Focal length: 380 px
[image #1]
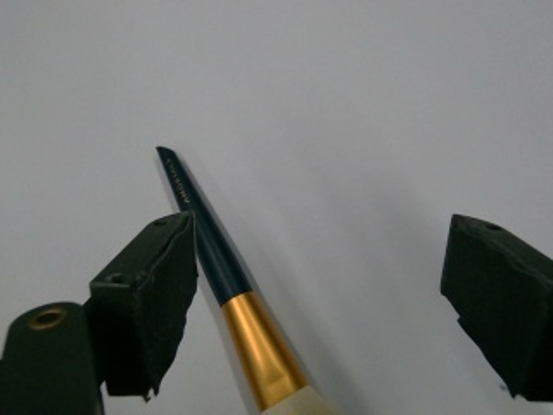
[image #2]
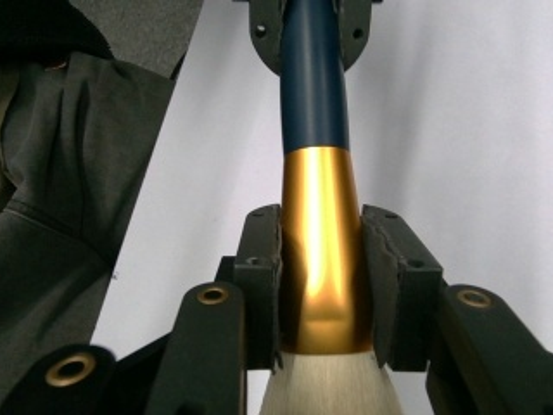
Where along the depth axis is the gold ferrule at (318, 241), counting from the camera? 9.4 cm
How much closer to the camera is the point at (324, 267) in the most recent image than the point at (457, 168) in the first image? 12.6 cm
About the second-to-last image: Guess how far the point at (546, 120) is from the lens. 23.5 cm
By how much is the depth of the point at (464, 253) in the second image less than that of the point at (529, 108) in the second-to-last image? 4.7 cm
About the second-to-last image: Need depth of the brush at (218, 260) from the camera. 18.0 cm
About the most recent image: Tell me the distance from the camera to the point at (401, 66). 23.1 cm
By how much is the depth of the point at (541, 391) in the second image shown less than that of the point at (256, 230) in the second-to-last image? 14.9 cm
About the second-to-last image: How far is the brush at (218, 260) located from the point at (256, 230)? 2.8 cm
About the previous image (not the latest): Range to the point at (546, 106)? 24.1 cm
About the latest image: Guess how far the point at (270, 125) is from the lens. 21.9 cm
